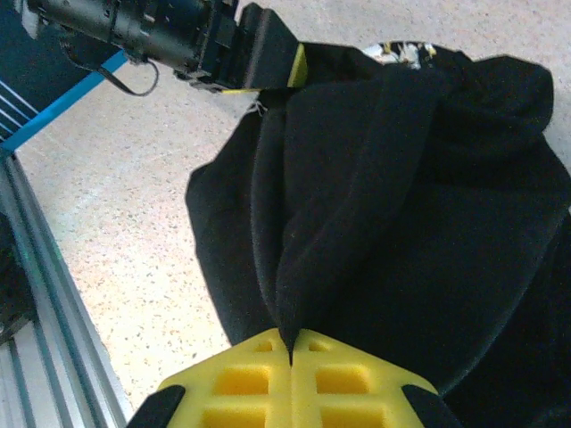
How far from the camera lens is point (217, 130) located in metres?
0.42

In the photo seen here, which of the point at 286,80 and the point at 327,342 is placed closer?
the point at 327,342

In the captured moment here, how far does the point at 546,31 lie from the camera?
1.112ft

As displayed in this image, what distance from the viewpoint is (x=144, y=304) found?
12.62 inches

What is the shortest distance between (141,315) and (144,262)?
0.06 meters

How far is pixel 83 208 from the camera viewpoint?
0.42 meters

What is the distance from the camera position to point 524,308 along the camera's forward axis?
0.675 feet

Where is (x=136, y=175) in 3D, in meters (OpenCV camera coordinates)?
(-0.184, -0.052, 0.424)

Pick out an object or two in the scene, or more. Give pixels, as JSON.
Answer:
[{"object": "shirt", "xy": [401, 178]}]

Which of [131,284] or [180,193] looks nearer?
[131,284]

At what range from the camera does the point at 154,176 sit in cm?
41.1

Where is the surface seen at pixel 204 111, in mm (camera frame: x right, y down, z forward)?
(-105, -135, 446)

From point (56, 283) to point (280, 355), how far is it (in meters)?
0.39

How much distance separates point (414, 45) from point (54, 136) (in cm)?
52.5

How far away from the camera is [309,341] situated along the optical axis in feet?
0.27

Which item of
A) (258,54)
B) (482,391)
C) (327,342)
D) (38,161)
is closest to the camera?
(327,342)

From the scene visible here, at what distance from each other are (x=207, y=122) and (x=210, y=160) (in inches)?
2.62

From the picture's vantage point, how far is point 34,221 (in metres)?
0.45
